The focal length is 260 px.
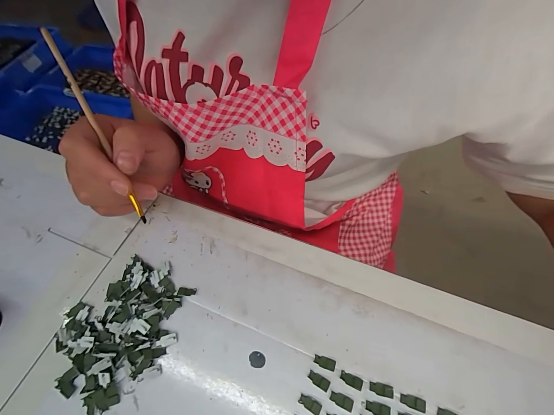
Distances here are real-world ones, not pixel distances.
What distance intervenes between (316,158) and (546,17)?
141mm

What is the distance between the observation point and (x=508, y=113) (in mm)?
151

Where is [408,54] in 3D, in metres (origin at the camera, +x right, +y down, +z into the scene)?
(0.079, -0.092, 0.154)

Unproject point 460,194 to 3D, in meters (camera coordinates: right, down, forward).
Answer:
(0.797, -0.057, 1.119)

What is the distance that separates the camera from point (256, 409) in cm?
16.8

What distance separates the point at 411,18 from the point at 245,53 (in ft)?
0.366

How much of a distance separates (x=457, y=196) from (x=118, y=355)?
130.9cm

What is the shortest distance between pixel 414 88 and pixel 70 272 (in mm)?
303

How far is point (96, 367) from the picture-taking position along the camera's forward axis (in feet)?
0.579

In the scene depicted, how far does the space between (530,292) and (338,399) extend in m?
1.057

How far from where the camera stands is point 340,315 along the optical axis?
7.57 inches

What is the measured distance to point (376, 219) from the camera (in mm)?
382

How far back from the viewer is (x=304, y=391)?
0.558ft

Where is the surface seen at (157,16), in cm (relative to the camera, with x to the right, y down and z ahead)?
(-9.5, -15.2, 20.4)

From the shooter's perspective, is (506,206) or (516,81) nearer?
(516,81)

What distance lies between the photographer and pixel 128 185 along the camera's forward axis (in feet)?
0.605

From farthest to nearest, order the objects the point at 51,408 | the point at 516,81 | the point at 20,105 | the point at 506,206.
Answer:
the point at 506,206
the point at 20,105
the point at 51,408
the point at 516,81

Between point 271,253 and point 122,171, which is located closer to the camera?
point 122,171

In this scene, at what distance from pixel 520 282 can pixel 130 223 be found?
117.9cm

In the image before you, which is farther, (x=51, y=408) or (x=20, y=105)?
(x=20, y=105)

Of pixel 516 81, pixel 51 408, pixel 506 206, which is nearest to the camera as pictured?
pixel 516 81

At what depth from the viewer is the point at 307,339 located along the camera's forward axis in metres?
0.186

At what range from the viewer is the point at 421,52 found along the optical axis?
5.95 inches
